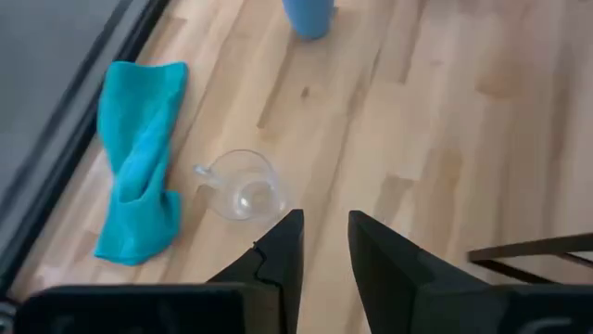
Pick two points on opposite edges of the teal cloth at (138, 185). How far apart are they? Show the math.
Actual size ≈ 27.6 cm
Edges: (134, 265), (144, 66)
Size in the image = √((144 − 134)² + (265 − 66)²) = 199 px
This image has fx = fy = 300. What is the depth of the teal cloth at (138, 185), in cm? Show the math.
Distance = focal length × actual size ÷ size in the image = 300 × 27.6 ÷ 199 = 41.6 cm
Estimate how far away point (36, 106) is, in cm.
44.2
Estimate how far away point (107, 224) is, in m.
0.35
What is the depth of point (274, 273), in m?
0.06
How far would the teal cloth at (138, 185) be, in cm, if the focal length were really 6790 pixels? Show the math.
Distance = focal length × actual size ÷ size in the image = 6790 × 27.6 ÷ 199 = 941.7 cm
